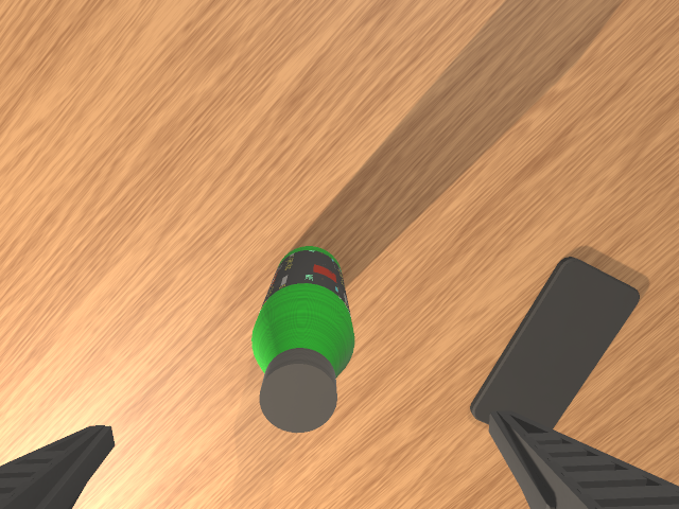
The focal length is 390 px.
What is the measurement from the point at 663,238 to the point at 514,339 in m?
0.14

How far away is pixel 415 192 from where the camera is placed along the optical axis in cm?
29.9

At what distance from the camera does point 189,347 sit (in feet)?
1.04

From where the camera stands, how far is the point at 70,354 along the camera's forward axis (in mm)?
315

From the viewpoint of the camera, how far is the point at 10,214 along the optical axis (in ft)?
0.94

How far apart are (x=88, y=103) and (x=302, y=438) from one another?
31.0cm

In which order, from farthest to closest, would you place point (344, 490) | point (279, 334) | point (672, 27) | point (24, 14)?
point (344, 490)
point (672, 27)
point (24, 14)
point (279, 334)

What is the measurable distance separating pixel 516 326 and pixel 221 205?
0.847 ft

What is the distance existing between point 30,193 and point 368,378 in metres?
0.29

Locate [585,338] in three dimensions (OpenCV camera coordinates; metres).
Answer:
(0.204, 0.070, 0.325)

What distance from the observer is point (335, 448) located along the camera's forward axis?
347 millimetres

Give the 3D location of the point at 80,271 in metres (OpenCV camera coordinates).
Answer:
(-0.198, 0.013, 0.300)

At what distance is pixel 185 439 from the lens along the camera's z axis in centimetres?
33.7

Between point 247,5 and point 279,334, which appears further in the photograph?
point 247,5

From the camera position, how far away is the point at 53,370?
31.7 cm

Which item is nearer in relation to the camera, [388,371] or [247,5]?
[247,5]

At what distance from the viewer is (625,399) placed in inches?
13.78

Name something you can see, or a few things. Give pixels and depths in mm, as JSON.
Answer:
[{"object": "bottle", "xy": [302, 340], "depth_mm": 168}, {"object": "phone", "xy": [557, 344], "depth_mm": 325}]
